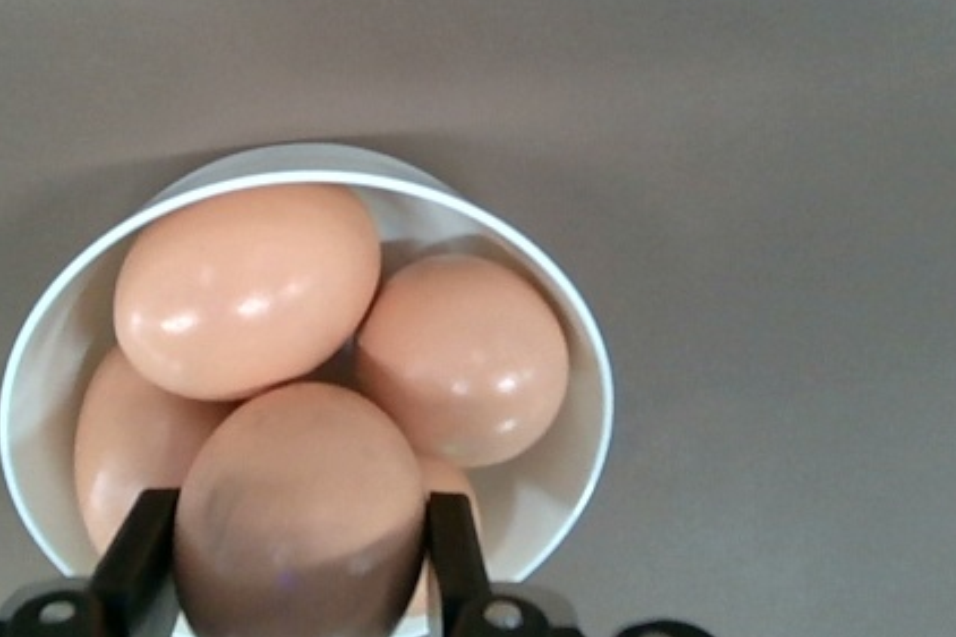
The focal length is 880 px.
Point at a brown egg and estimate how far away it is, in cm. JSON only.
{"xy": [302, 506], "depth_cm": 13.9}
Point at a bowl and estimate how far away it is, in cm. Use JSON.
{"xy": [533, 495], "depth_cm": 18.5}
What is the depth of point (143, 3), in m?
0.17
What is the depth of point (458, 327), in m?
0.16
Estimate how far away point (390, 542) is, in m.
0.14
